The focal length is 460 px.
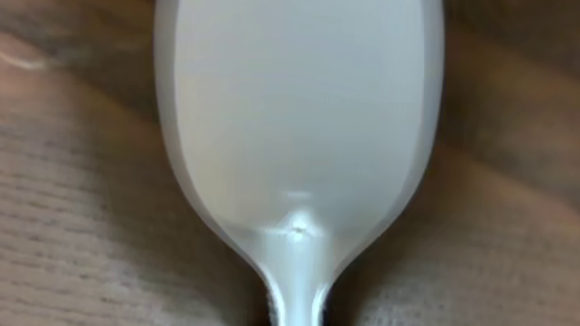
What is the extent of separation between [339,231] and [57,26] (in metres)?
0.051

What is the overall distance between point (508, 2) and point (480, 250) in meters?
0.041

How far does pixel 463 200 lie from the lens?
7.7 cm

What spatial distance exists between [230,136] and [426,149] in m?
0.030

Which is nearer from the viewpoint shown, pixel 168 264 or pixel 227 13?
pixel 227 13

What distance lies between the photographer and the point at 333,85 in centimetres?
6.5

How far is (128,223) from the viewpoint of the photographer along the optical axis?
80mm

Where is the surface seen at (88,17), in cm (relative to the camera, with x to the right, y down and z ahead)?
(-2.8, -2.0, 6.5)

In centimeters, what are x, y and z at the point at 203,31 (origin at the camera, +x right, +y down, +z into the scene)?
(-1.2, -1.7, 6.3)

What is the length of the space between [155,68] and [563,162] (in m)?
0.065

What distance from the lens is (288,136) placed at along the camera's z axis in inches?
2.67

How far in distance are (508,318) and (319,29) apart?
2.65 inches

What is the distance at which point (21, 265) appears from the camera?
8.4cm

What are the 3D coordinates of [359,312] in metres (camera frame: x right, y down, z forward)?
(0.014, 0.029, 0.088)

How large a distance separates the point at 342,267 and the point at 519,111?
0.037 metres

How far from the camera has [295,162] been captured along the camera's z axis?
6.9 centimetres

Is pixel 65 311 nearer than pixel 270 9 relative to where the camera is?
No

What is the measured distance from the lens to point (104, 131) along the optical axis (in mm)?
72

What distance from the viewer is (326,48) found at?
0.064m

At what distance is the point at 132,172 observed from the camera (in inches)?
2.97

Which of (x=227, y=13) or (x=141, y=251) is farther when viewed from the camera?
(x=141, y=251)
